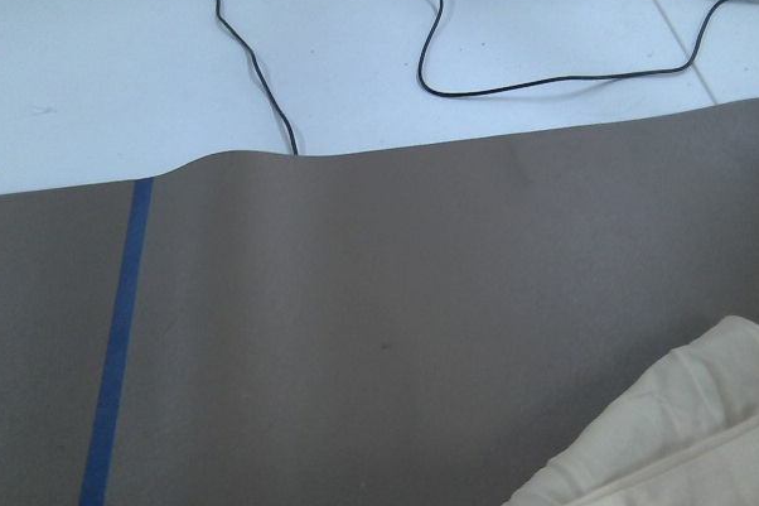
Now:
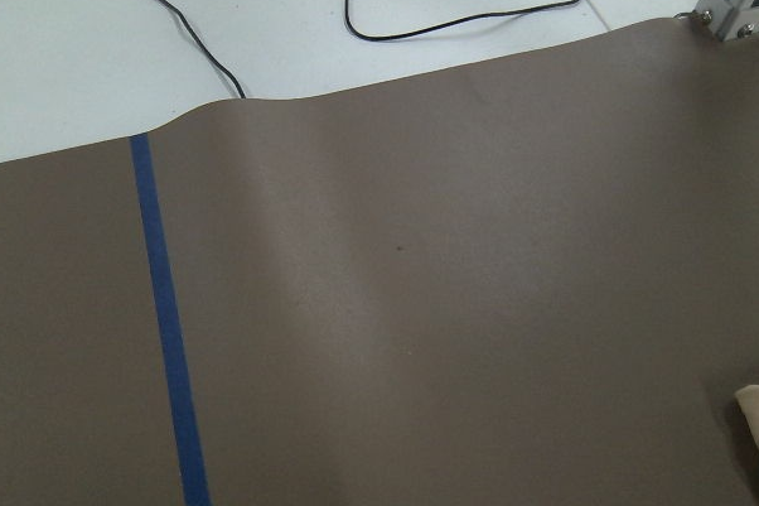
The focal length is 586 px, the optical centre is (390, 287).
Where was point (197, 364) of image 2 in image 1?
[125, 448]
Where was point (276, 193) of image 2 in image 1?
[264, 260]
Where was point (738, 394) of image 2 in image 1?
out of view
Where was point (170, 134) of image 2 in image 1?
[174, 182]
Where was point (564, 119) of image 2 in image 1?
[620, 210]
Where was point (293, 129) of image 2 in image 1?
[301, 190]
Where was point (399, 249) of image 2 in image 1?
[384, 345]
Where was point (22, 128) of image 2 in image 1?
[79, 155]
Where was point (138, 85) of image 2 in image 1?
[196, 123]
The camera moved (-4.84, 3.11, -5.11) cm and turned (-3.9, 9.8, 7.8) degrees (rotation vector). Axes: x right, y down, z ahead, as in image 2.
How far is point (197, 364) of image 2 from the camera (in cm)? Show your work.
Match in image 1: (125, 448)
Lens distortion: small
Corrected for the turn = (125, 448) rotated by (3.9, -9.8, -7.8) degrees = (25, 463)
Shift in x = 25 − 197 = -172 px
Pixels from centre = 25 − 390 = -365 px
Depth = (focal length × move right − pixels from centre × move ahead) ÷ shift = (586 × (-4.84) − (-365) × (-5.11)) ÷ (-172) = (-2836.24 − 1865.15) ÷ (-172) = -4701.39 ÷ (-172) = 27.3 cm
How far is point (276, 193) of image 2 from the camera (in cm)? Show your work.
Match in image 1: (264, 260)
Lens distortion: small
Corrected for the turn = (264, 260) rotated by (3.9, -9.8, -7.8) degrees = (148, 243)
Shift in x = 148 − 276 = -128 px
Pixels from centre = 148 − 390 = -242 px
Depth = (focal length × move right − pixels from centre × move ahead) ÷ shift = (586 × (-4.84) − (-242) × (-5.11)) ÷ (-128) = (-2836.24 − 1236.62) ÷ (-128) = -4072.86 ÷ (-128) = 31.8 cm
